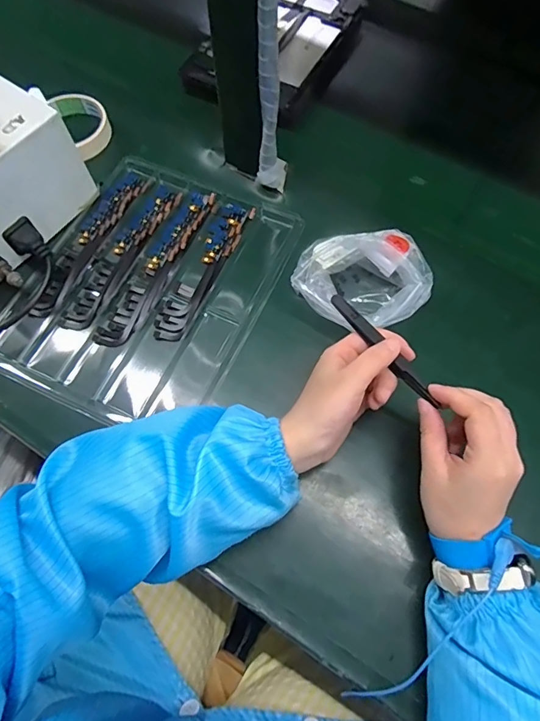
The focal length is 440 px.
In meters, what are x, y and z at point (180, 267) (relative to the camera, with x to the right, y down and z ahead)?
(-0.090, -0.094, 0.446)

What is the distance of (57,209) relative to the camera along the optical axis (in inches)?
17.69

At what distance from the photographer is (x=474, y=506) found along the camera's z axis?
29.0 centimetres

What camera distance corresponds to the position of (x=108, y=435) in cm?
32.9

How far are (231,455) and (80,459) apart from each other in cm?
11.9

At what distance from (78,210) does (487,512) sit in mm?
469

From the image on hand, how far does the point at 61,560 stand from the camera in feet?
0.950

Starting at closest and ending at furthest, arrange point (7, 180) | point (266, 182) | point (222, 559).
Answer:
1. point (222, 559)
2. point (7, 180)
3. point (266, 182)

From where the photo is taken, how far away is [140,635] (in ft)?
1.532

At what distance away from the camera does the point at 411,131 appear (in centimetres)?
94.5

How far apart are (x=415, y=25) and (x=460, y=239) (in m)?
0.568

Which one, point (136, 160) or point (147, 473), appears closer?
point (147, 473)

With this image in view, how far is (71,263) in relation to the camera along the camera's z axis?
0.450 m

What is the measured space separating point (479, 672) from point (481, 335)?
289mm

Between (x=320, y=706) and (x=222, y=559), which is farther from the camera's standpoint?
(x=320, y=706)

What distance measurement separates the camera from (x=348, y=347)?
1.123 feet

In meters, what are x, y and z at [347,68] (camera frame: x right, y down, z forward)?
(0.145, -0.549, 0.835)

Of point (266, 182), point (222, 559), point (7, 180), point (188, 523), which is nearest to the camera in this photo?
point (188, 523)

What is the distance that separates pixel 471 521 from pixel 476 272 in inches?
10.57

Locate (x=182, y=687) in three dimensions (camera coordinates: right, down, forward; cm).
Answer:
(-8.6, 32.1, 43.6)

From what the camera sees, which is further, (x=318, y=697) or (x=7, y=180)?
(x=318, y=697)

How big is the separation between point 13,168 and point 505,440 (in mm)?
448

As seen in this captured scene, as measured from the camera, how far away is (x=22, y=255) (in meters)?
0.445
